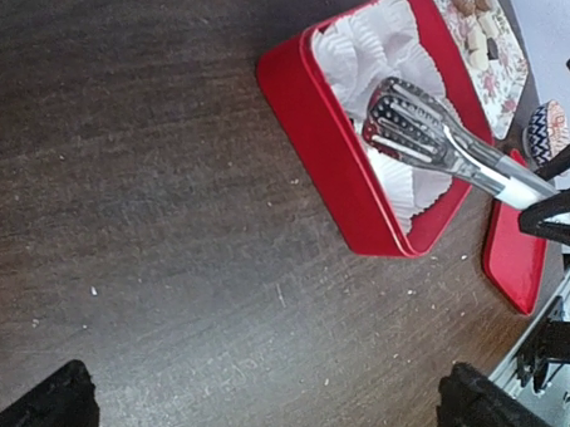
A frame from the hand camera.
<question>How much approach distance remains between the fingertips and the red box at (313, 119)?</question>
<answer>Approximately 20.7 centimeters.</answer>
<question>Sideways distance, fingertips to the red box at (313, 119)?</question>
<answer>Close to 2.9 centimeters to the right.</answer>
